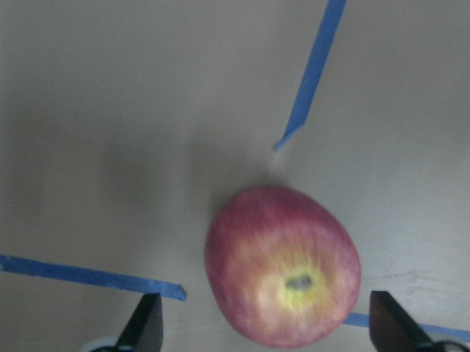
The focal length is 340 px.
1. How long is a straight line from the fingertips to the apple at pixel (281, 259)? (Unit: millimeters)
20
